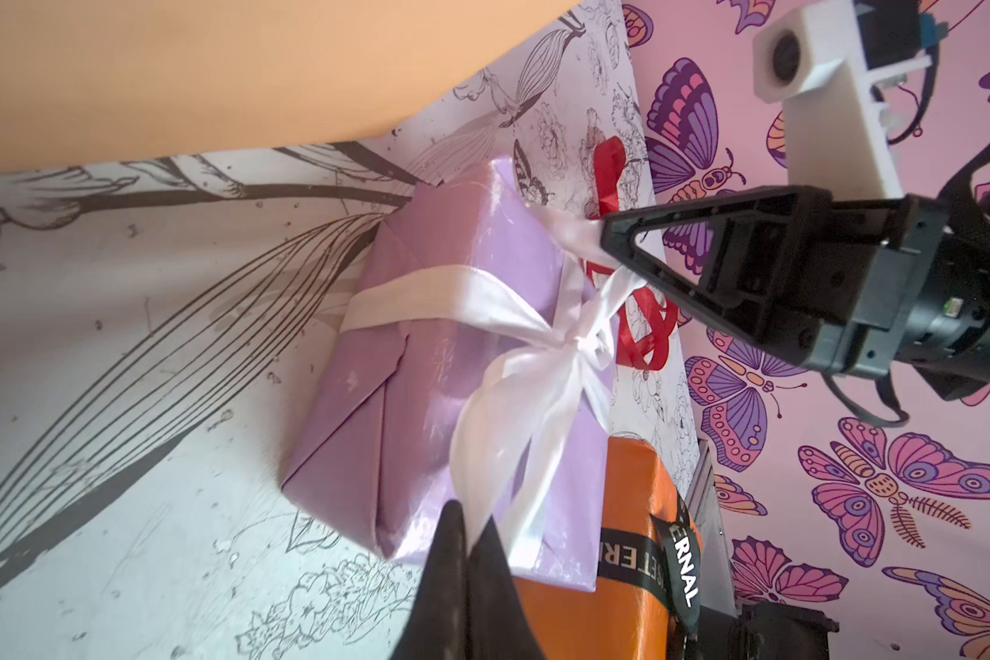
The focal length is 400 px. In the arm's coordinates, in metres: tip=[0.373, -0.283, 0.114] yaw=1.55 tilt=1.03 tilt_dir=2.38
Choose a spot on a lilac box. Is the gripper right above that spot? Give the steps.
Lilac box: at (367, 467)
Where the gripper would land: (385, 499)
Gap right in the image ≈ 0.001 m
Gap up in the image ≈ 0.007 m
Image right, in the arm's axes = (cos(yaw), sin(yaw)) = (cos(1.55), sin(1.55)) = (0.021, 1.000)
Image up, in the arm's axes = (-sin(yaw), cos(yaw)) = (-1.000, 0.021)
Move = gap right × image right + gap up × image up = 0.001 × (0.021, 1.000) + 0.007 × (-1.000, 0.021) = (-0.007, 0.001) m
Target = tip + move = (0.373, -0.283) + (-0.007, 0.001) = (0.366, -0.282) m
Length of the move = √((-0.007)² + 0.001²) = 0.007 m
Lined up (within 0.02 m)? 0.007 < 0.02, so yes
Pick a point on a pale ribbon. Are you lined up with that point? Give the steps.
Pale ribbon: at (489, 307)
Where the gripper would land: (385, 499)
Gap right in the image ≈ 0.032 m
Gap up in the image ≈ 0.057 m
Image right, in the arm's axes = (cos(yaw), sin(yaw)) = (cos(1.55), sin(1.55)) = (0.021, 1.000)
Image up, in the arm's axes = (-sin(yaw), cos(yaw)) = (-1.000, 0.021)
Move = gap right × image right + gap up × image up = 0.032 × (0.021, 1.000) + 0.057 × (-1.000, 0.021) = (-0.056, 0.033) m
Target = tip + move = (0.373, -0.283) + (-0.056, 0.033) = (0.317, -0.250) m
Length of the move = √((-0.056)² + 0.033²) = 0.065 m
Lined up (within 0.02 m)? 0.065 ≥ 0.02, so no
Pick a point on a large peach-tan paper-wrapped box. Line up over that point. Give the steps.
Large peach-tan paper-wrapped box: at (92, 57)
Where the gripper would land: (385, 499)
Gap right in the image ≈ -0.078 m
Gap up in the image ≈ 0.089 m
Image right, in the arm's axes = (cos(yaw), sin(yaw)) = (cos(1.55), sin(1.55)) = (0.021, 1.000)
Image up, in the arm's axes = (-sin(yaw), cos(yaw)) = (-1.000, 0.021)
Move = gap right × image right + gap up × image up = -0.078 × (0.021, 1.000) + 0.089 × (-1.000, 0.021) = (-0.091, -0.076) m
Target = tip + move = (0.373, -0.283) + (-0.091, -0.076) = (0.282, -0.359) m
Length of the move = √((-0.091)² + (-0.076)²) = 0.119 m
Lined up already (within 0.02 m)? 0.119 ≥ 0.02, so no
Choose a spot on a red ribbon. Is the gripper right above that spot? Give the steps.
Red ribbon: at (611, 160)
Where the gripper would land: (385, 499)
Gap right in the image ≈ 0.311 m
Gap up in the image ≈ 0.256 m
Image right, in the arm's axes = (cos(yaw), sin(yaw)) = (cos(1.55), sin(1.55)) = (0.021, 1.000)
Image up, in the arm's axes = (-sin(yaw), cos(yaw)) = (-1.000, 0.021)
Move = gap right × image right + gap up × image up = 0.311 × (0.021, 1.000) + 0.256 × (-1.000, 0.021) = (-0.249, 0.316) m
Target = tip + move = (0.373, -0.283) + (-0.249, 0.316) = (0.124, 0.033) m
Length of the move = √((-0.249)² + 0.316²) = 0.402 m
Lined up (within 0.02 m)? 0.402 ≥ 0.02, so no
